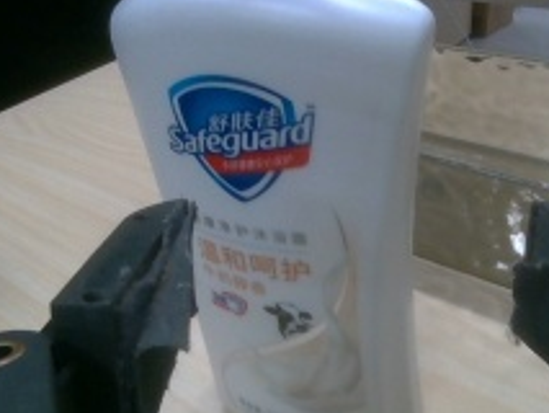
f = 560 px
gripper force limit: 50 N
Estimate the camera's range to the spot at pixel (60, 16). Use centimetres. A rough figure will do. ~145 cm.
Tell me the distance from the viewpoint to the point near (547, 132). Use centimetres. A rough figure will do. ~40 cm.
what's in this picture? A white Safeguard bottle with a blue shield logo stands on a light wood-look surface, with dark gripper fingers at the left and right edges.
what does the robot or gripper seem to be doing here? It looks like the open gripper is lined up to grasp the white bottle.
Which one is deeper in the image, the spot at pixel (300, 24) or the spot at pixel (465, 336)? The spot at pixel (465, 336).
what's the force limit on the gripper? The gripper's force limit is 50 N.
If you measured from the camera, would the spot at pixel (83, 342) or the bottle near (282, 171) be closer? The spot at pixel (83, 342).
